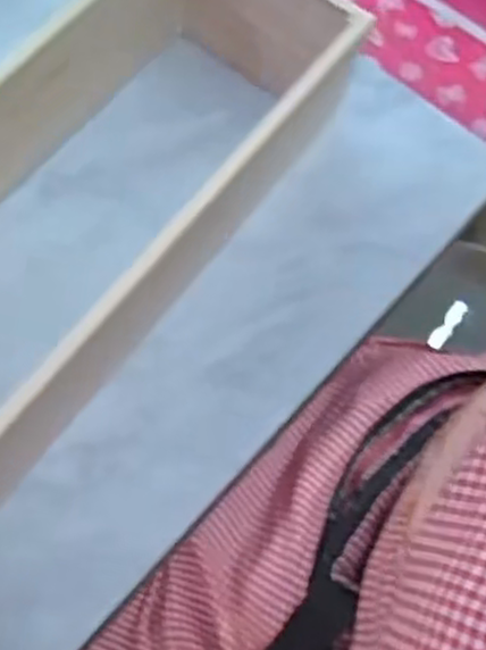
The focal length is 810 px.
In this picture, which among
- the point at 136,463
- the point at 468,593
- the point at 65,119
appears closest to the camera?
the point at 468,593

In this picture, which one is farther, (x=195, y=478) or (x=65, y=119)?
(x=65, y=119)

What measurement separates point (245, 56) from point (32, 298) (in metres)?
0.199

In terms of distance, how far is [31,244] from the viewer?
441 millimetres

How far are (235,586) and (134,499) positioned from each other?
0.227 ft

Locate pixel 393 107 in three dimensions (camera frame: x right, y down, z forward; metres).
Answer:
(0.093, -0.137, 0.517)

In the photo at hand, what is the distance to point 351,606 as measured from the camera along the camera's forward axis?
35.0 centimetres

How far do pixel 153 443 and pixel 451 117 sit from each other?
284 millimetres

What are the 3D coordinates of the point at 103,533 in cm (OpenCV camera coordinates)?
(-6.9, 10.2, 39.2)

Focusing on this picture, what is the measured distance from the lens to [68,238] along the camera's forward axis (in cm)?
45.2

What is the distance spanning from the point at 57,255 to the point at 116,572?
17.4 cm

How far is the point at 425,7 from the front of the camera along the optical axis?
576 millimetres

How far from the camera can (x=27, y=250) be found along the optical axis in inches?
17.28

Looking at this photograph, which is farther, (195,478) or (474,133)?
(474,133)

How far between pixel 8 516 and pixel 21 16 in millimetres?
330

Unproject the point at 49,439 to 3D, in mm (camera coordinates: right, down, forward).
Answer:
(-99, 58, 404)

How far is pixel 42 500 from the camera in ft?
1.286

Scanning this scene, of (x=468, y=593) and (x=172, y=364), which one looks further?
(x=172, y=364)

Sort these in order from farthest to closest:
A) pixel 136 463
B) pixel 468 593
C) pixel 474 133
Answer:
pixel 474 133 > pixel 136 463 > pixel 468 593

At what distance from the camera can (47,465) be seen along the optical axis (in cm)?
39.9

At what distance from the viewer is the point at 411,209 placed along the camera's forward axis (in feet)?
1.603

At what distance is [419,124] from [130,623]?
1.131 ft

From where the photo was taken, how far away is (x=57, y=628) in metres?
0.368
